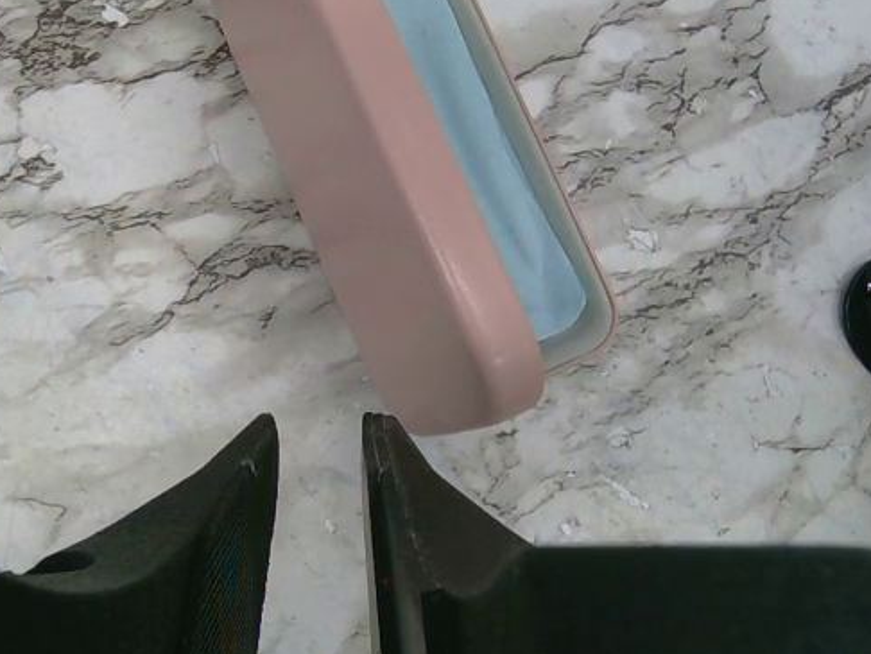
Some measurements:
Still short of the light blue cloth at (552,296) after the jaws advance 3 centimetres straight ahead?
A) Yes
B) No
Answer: A)
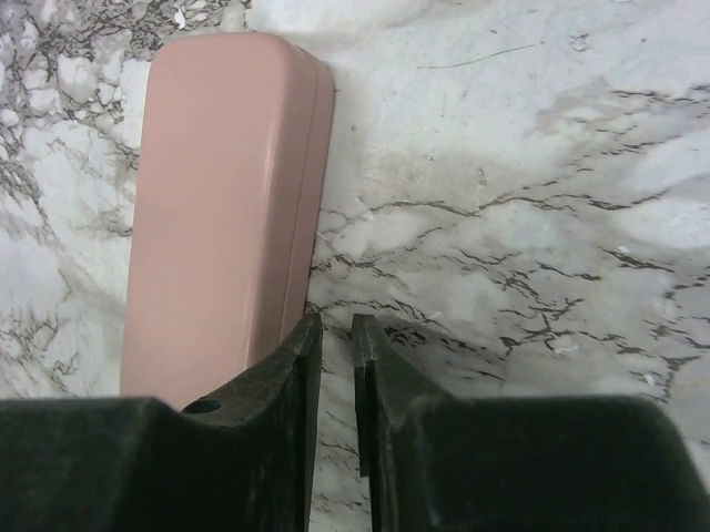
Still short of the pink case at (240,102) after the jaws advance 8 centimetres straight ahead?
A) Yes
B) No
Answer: B)
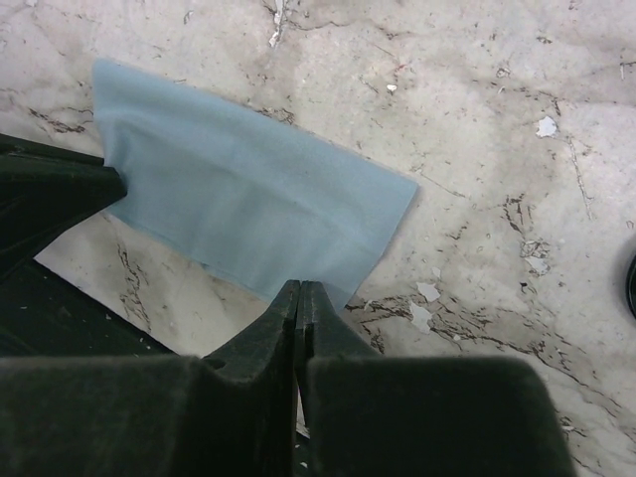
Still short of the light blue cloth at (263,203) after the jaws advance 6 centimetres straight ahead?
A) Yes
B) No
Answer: B)
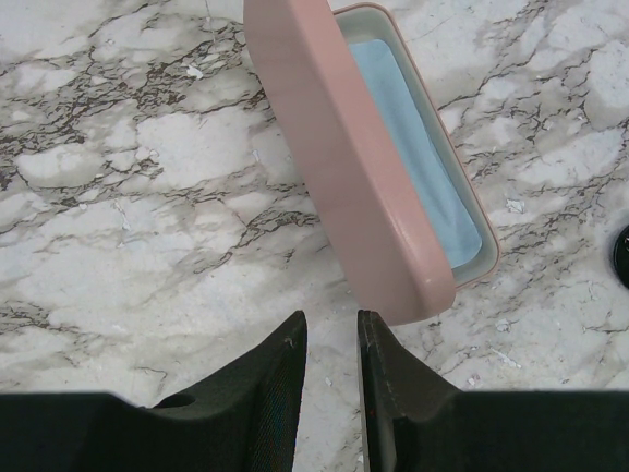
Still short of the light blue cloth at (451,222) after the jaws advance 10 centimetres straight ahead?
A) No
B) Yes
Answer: A)
